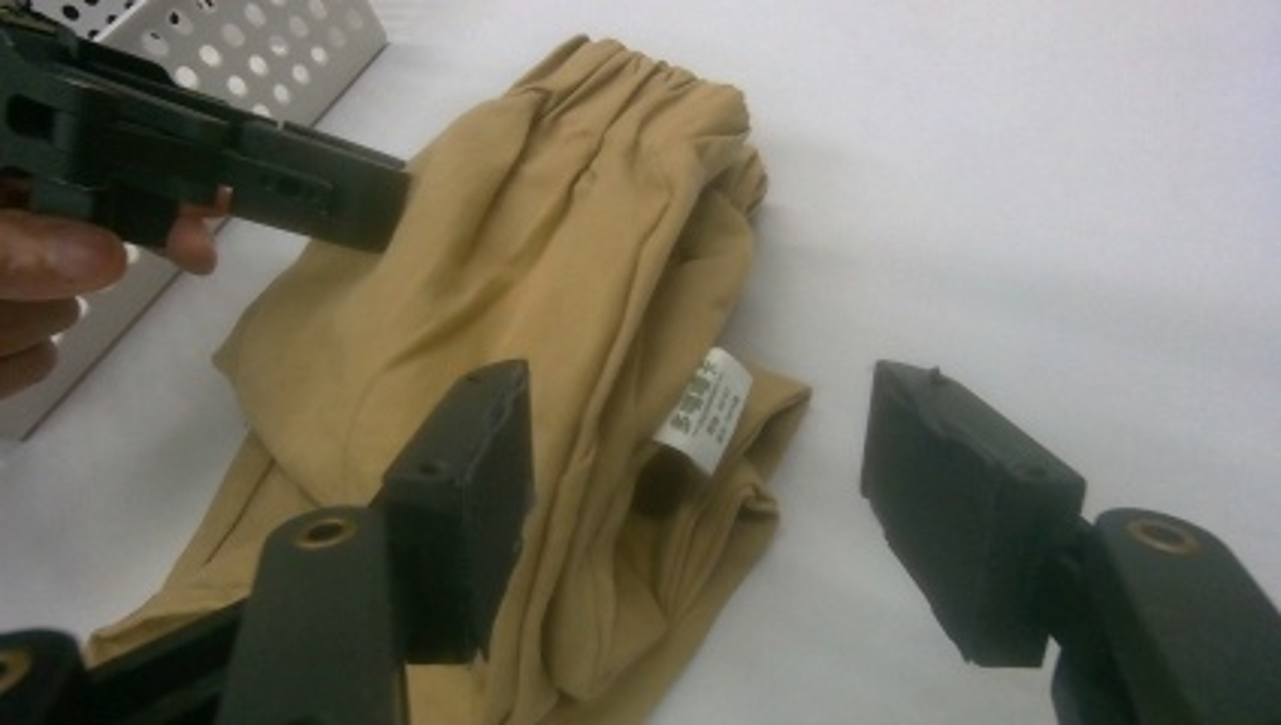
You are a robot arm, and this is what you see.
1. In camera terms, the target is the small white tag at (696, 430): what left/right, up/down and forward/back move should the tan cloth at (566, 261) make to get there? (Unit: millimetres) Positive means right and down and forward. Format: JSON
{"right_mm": 31, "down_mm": 41, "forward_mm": -18}
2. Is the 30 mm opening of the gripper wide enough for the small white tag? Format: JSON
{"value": true}
